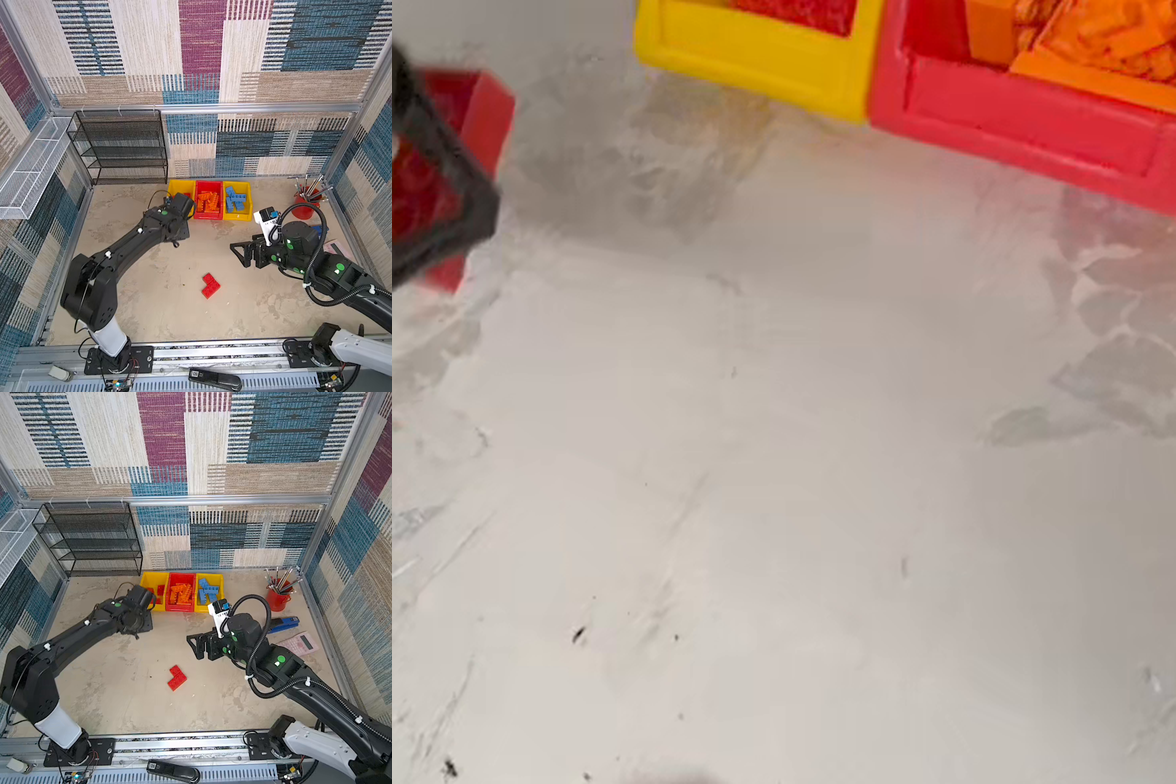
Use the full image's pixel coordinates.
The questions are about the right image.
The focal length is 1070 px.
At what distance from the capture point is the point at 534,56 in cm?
54.2

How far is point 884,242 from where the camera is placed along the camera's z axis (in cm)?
43.5

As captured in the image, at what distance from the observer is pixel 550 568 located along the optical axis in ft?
1.331

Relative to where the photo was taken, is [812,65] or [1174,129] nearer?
[1174,129]

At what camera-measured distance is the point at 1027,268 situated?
41.4 cm

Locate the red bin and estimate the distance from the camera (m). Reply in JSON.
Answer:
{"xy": [1041, 124], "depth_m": 0.394}

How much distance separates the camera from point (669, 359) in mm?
436

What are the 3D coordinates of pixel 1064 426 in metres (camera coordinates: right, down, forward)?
(0.090, 0.010, 0.384)

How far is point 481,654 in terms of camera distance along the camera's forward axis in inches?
15.61

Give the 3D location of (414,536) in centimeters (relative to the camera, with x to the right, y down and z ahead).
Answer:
(-15.5, 5.6, 42.8)

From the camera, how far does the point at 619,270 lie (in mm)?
463

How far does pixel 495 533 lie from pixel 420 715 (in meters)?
0.070

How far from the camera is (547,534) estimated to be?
1.355 feet

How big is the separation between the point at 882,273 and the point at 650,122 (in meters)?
0.142

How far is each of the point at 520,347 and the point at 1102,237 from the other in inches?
9.21

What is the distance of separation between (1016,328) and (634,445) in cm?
14.7

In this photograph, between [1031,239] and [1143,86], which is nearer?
[1143,86]

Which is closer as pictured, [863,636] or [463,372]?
[863,636]
